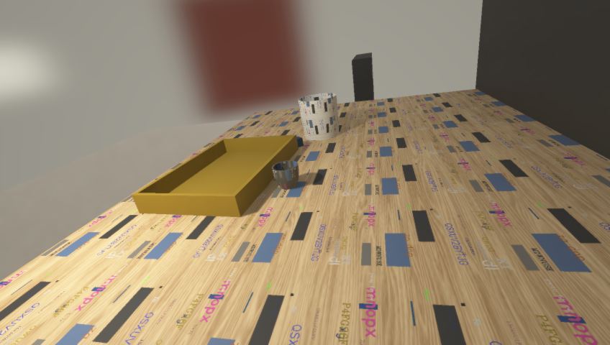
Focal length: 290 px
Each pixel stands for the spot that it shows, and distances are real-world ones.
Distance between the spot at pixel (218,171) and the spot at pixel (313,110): 10.7 inches
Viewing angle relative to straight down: 67°
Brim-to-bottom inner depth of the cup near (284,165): 1.5 inches
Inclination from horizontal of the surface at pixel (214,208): 90°
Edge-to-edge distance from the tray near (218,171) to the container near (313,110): 2.5 inches
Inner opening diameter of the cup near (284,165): 1.7 inches
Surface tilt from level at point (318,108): 89°
